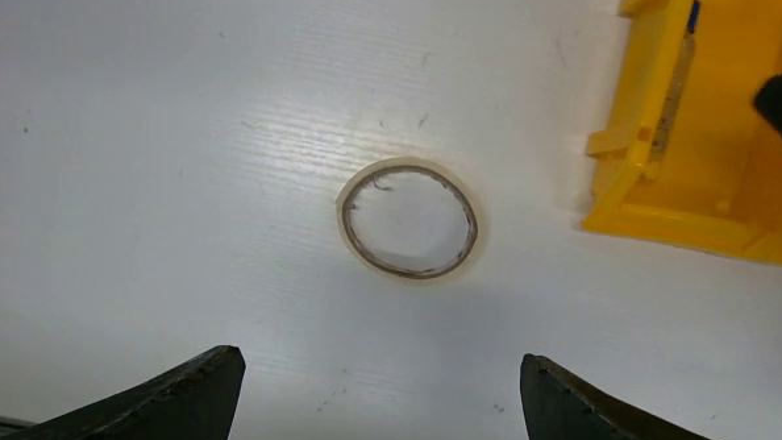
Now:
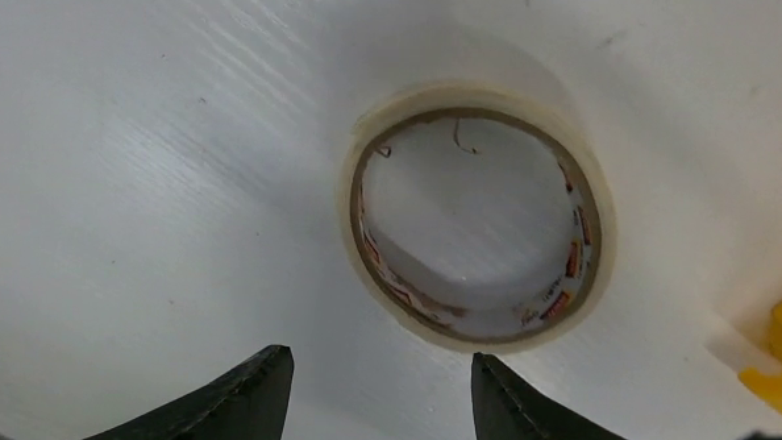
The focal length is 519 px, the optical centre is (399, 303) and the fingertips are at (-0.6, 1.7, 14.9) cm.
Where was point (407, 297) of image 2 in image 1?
[401, 270]
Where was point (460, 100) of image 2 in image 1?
[368, 170]
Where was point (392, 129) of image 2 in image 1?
[349, 196]
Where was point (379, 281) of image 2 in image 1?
[384, 268]
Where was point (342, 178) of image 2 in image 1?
[340, 230]
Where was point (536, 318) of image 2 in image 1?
[465, 252]
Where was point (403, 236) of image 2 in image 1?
[383, 244]
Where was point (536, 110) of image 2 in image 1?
[406, 160]
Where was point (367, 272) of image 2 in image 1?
[373, 265]
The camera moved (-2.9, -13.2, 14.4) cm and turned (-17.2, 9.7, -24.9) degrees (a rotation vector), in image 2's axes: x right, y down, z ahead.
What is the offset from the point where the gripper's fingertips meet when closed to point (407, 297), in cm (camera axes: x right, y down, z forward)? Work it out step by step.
Match in image 1: (401, 270)
Lens distortion: small
Without the rotation = (401, 270) rotated by (17.2, -9.7, 24.9) degrees = (362, 93)
Parallax in y = 93 - 297 = -204 px
Pixels from centre = 93 - 303 = -210 px
Depth = (focal length * move down - pixels from centre * move ahead) / parallax = (519 * (-13.2) - (-210) * 14.4) / (-204) = (-6850.8 - (-3024)) / (-204) = -3826.8 / (-204) = 18.8 cm
Right of the camera = (x - centre x) * depth / focal length = (407 - 399) * 18.8 / 519 = 0.3 cm
Down from the camera = (y - centre y) * depth / focal length = (297 - 303) * 18.8 / 519 = -0.2 cm
Offset = (right, down, depth) - fingertips = (0.3, -0.2, 18.8) - (-0.6, 1.7, 14.9) = (0.9, -1.9, 3.9) cm
Would closing now pinch that exact spot? no
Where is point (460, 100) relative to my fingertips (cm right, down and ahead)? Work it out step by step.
Match in image 1: (368, 170)
Lens distortion: small
Without the rotation = (368, 170) rotated by (17.2, -9.7, 24.9) degrees = (376, -36)
Parallax in y = -36 - 100 = -136 px
Pixels from centre = -36 - 303 = -339 px
Depth = (focal length * move down - pixels from centre * move ahead) / parallax = (519 * (-13.2) - (-339) * 14.4) / (-136) = (-6850.8 - (-4881.6)) / (-136) = -1969.2 / (-136) = 14.5 cm
Right of the camera = (x - centre x) * depth / focal length = (460 - 399) * 14.5 / 519 = 1.7 cm
Down from the camera = (y - centre y) * depth / focal length = (100 - 303) * 14.5 / 519 = -5.7 cm
Offset = (right, down, depth) - fingertips = (1.7, -5.7, 14.5) - (-0.6, 1.7, 14.9) = (2.3, -7.4, -0.4) cm
Would closing now pinch that exact spot? no
